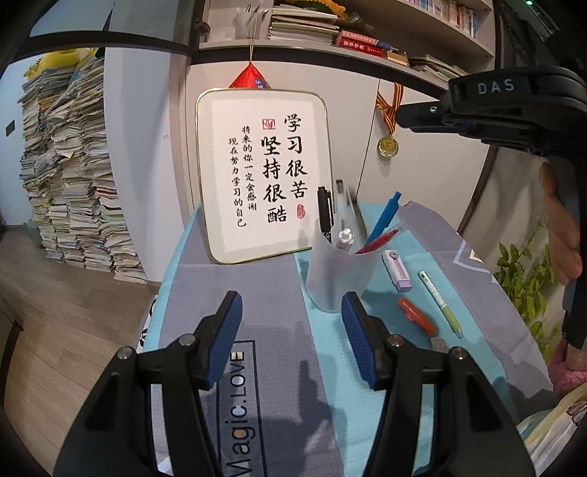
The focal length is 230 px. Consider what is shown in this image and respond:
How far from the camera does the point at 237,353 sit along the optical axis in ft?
0.66

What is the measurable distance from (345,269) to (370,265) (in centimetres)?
2.9

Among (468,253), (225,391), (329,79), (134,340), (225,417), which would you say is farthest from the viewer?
(134,340)

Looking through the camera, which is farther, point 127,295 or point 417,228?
point 127,295

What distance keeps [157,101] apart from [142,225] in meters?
0.40

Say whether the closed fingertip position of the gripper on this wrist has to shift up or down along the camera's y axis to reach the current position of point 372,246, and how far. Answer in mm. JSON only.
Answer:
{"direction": "up", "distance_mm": 28}

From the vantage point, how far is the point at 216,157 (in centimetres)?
26.4

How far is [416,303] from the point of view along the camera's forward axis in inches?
10.73

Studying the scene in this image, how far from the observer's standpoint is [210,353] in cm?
6.9

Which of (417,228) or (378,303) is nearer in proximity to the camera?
(378,303)

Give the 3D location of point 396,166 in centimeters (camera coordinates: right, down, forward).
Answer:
(32.4, -23.2, 63.9)

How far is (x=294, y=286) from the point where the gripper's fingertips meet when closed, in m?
0.16

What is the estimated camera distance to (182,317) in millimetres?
221

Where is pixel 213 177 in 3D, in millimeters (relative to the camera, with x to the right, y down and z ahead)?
(-104, -79, 268)

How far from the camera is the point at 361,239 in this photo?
0.781 ft

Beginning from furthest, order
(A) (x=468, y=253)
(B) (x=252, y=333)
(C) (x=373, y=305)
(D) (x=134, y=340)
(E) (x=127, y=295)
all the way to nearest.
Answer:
1. (E) (x=127, y=295)
2. (D) (x=134, y=340)
3. (A) (x=468, y=253)
4. (C) (x=373, y=305)
5. (B) (x=252, y=333)

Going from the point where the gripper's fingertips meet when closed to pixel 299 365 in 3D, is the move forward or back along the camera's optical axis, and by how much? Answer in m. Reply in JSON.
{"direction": "forward", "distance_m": 0.068}

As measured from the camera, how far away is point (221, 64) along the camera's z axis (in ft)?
1.39

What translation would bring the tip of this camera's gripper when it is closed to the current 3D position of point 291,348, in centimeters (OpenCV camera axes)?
(-0.3, 7.8, 8.4)

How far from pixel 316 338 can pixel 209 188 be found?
0.22m

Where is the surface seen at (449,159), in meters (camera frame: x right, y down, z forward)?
(0.545, -0.284, 0.621)

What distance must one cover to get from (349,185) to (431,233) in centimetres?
31.7

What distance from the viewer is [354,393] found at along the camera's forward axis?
0.17m

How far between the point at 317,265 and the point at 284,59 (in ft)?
1.78

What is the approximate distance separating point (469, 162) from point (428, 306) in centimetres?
71.0

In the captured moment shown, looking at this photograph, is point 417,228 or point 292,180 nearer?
point 292,180

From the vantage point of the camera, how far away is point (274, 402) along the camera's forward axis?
6.45 inches
